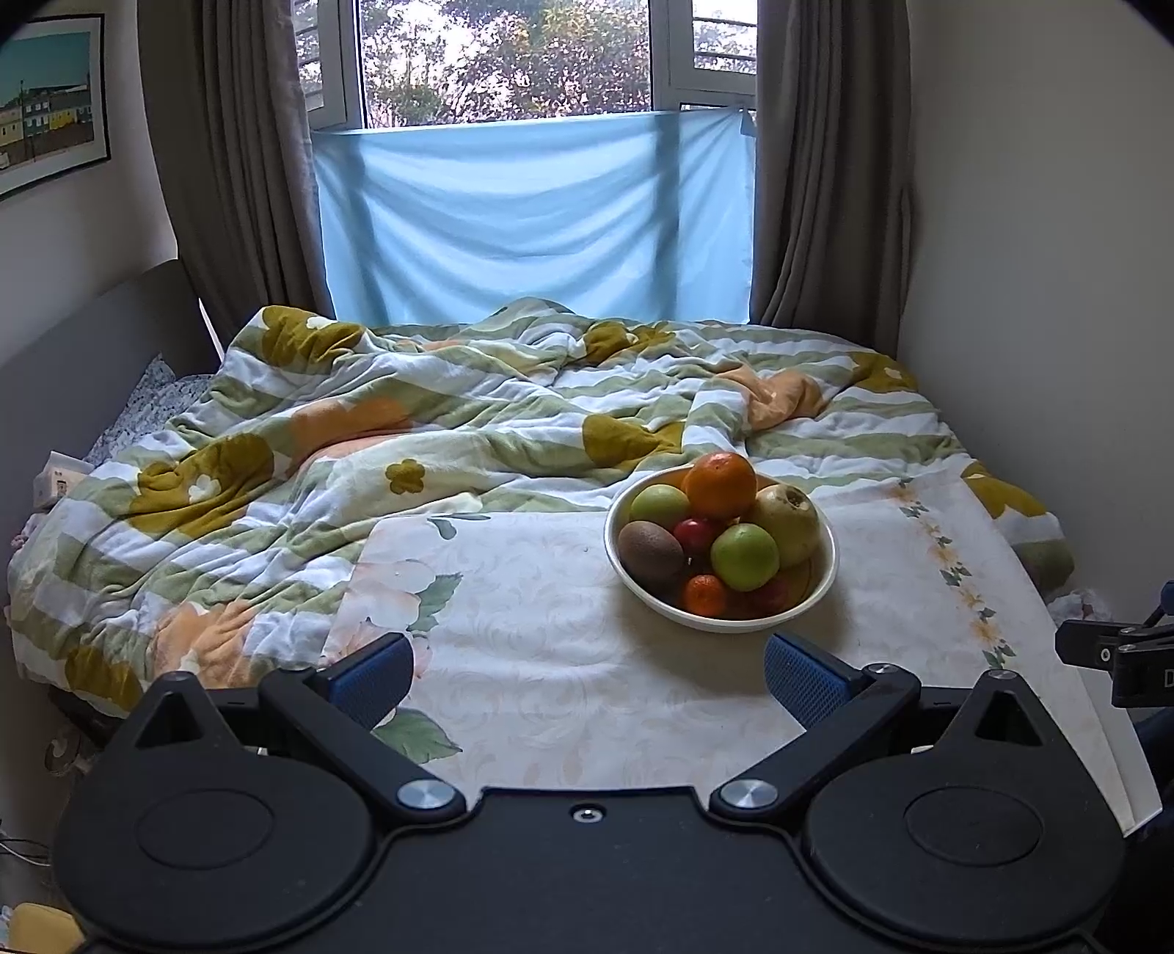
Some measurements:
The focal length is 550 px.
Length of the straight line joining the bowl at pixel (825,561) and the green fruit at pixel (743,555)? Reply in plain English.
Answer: Somewhere around 3.4 in.
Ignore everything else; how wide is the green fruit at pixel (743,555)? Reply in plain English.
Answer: roughly 1.9 in
